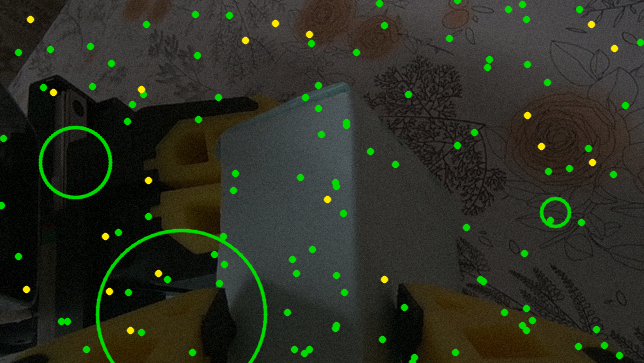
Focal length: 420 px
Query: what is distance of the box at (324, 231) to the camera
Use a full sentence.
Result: The depth of the box at (324, 231) is 8.7 cm.
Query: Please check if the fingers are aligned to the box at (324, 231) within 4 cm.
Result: Yes
